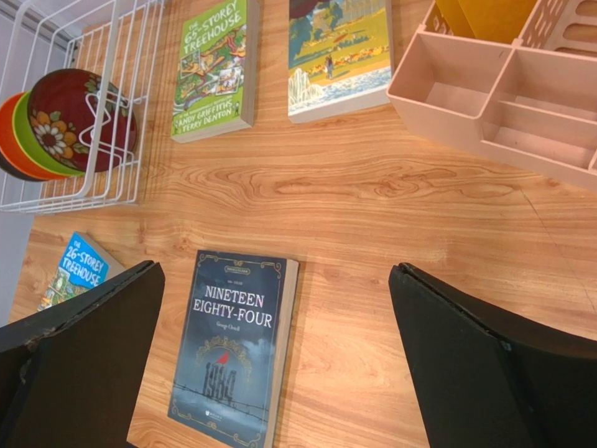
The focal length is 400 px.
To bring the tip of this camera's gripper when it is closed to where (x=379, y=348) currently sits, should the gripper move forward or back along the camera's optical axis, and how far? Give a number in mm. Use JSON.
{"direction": "forward", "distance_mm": 252}

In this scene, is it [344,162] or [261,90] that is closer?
[344,162]

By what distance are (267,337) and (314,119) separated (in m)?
0.262

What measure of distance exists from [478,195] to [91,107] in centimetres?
52.5

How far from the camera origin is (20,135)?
1.837 feet

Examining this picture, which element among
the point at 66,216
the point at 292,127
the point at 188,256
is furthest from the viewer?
the point at 66,216

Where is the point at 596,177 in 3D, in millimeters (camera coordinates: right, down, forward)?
(225, -35, 314)

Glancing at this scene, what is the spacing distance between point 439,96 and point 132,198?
465 mm

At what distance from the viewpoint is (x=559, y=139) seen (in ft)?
1.156

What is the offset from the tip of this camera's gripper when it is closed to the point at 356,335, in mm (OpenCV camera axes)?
(68, 97, 266)

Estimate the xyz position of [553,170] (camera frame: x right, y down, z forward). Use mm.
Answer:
(211, -44, 342)

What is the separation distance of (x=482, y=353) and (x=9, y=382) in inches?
3.47

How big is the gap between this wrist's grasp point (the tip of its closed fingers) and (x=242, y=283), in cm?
32.8

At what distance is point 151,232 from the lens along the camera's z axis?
1.932ft

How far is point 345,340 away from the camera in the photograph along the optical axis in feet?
1.376

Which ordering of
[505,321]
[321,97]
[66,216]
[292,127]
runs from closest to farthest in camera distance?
1. [505,321]
2. [321,97]
3. [292,127]
4. [66,216]

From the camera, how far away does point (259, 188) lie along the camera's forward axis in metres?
0.511

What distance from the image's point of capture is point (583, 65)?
29.1 cm

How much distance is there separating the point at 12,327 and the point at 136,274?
1.73 inches

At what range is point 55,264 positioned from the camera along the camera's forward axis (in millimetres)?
688

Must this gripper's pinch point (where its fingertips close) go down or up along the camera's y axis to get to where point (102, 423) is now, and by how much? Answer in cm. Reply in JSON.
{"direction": "down", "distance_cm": 3.4}

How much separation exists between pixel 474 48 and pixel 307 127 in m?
0.209

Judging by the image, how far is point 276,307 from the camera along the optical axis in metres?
0.436

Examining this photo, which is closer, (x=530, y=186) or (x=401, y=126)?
(x=530, y=186)

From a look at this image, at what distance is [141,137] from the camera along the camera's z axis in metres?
0.646

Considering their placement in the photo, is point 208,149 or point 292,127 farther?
point 208,149

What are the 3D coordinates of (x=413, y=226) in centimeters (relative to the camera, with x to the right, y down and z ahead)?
(11.5, 0.3, 41.1)
